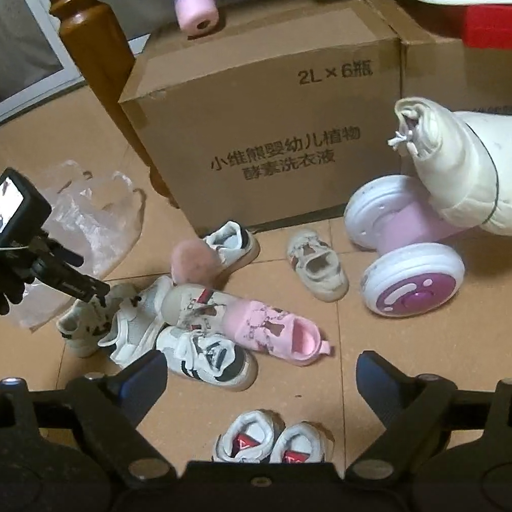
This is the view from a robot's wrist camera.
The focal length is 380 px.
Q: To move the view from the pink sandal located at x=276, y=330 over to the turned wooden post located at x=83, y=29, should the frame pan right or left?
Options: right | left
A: left
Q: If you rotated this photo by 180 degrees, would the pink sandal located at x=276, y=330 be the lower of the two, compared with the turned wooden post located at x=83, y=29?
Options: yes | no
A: no
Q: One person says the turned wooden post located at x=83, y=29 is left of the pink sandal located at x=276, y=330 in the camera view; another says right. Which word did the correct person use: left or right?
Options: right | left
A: left
